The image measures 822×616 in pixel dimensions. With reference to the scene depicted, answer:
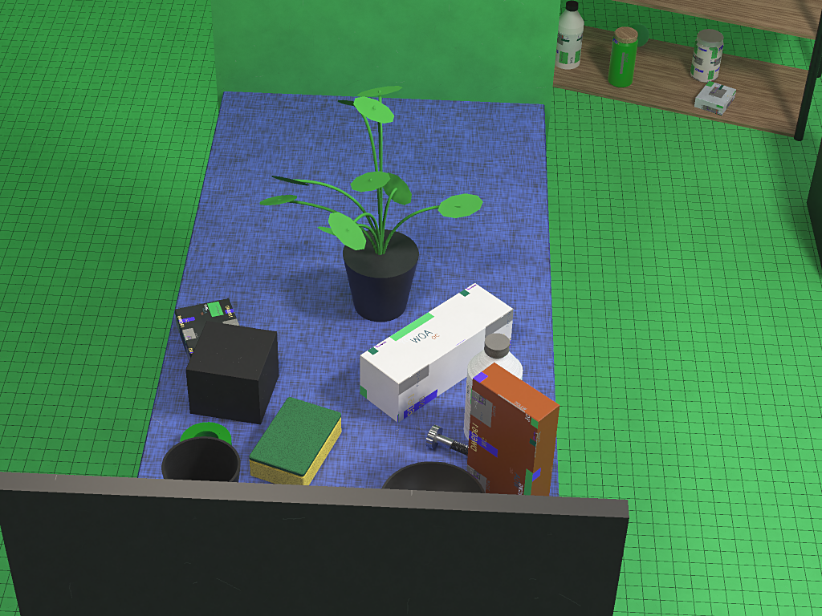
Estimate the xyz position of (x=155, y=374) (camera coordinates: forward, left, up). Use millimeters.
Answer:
(3155, 497, -130)

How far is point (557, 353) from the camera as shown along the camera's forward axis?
3225mm

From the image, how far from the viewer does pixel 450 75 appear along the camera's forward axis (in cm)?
253.7

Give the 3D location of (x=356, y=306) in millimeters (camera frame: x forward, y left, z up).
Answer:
(2179, 74, 2)

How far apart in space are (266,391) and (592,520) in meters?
0.763

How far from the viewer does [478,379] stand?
1846 millimetres

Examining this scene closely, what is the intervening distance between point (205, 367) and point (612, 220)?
1.722 m

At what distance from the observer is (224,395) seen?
2.004m

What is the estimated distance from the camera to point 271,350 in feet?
6.648

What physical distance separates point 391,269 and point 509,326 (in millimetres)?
171

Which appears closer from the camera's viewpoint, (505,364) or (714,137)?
(505,364)

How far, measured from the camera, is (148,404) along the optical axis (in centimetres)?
309.4

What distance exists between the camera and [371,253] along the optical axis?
7.018 feet

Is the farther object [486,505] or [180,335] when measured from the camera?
[180,335]

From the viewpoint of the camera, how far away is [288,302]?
220.0 cm

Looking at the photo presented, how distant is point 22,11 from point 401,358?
2466 millimetres

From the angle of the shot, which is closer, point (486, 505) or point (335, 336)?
point (486, 505)
